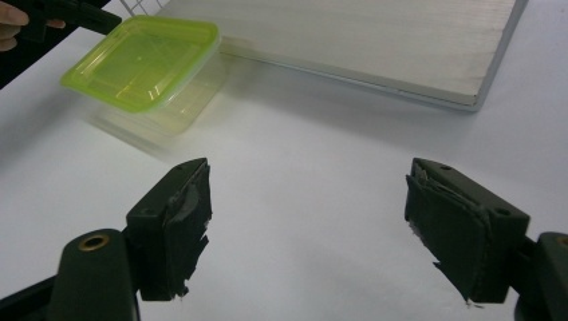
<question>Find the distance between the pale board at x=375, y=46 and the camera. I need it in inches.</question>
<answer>9 inches.</answer>
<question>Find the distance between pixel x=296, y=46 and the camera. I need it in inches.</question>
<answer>11 inches.</answer>
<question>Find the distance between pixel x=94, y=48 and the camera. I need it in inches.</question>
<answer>12 inches.</answer>
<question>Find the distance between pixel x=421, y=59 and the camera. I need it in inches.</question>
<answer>9 inches.</answer>
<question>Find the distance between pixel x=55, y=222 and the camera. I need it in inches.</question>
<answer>10 inches.</answer>
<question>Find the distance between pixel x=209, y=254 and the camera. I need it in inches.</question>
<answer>8 inches.</answer>
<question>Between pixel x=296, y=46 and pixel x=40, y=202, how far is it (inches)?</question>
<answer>11 inches.</answer>
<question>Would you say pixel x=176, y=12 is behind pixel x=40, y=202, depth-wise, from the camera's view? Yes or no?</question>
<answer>Yes.</answer>
